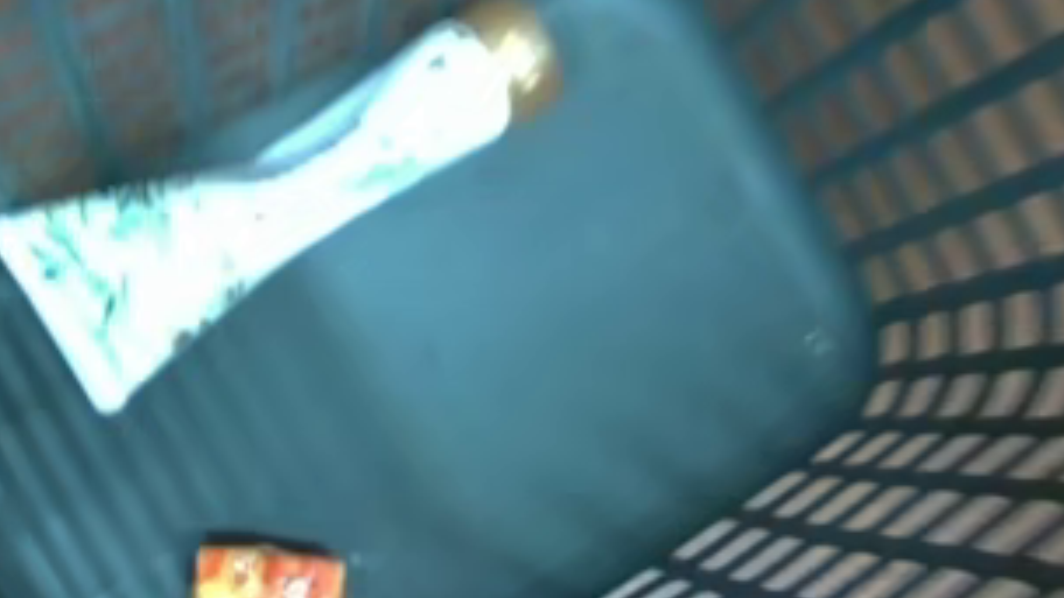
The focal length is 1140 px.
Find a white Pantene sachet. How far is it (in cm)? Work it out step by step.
Location: (134, 257)
Edges: (45, 322), (534, 15)
Apparent size = √((534 − 45)² + (322 − 15)²) = 577 px
Actual size ≈ 20.8 cm
Distance = focal length × actual size ÷ apparent size = 1140 × 20.8 ÷ 577 = 41.1 cm
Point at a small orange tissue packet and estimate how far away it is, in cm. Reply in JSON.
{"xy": [264, 585], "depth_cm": 39.7}
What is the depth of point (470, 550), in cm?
44.2
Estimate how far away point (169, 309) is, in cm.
39.6
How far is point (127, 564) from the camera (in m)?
0.415
